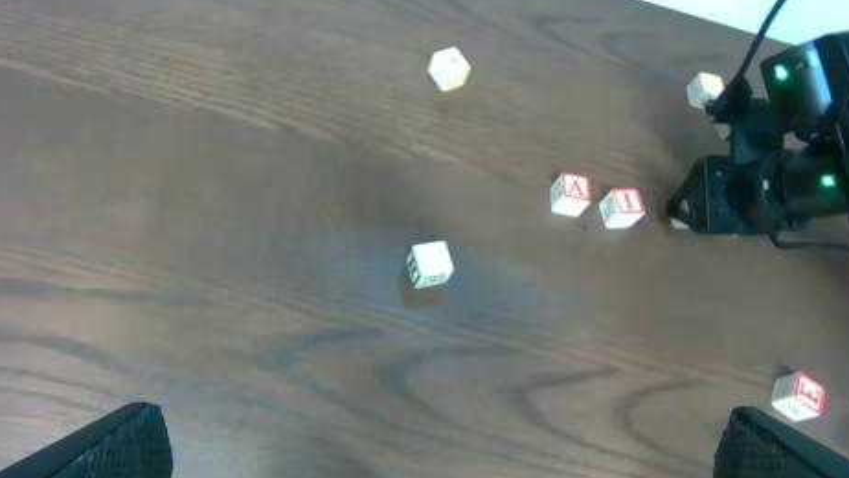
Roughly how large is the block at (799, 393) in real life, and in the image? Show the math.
Actual size ~ 4.6 cm
Edge pixels: (799, 372), (799, 420)
Size in pixels = 420 - 372 = 48 px
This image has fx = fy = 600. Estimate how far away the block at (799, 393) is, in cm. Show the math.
Distance = focal length * actual size / size in pixels = 600 * 4.6 / 48 = 57.5 cm
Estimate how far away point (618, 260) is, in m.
0.60
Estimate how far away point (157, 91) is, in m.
0.56
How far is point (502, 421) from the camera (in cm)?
49.4
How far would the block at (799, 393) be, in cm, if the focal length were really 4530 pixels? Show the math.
Distance = focal length * actual size / size in pixels = 4530 * 4.6 / 48 = 434.1 cm
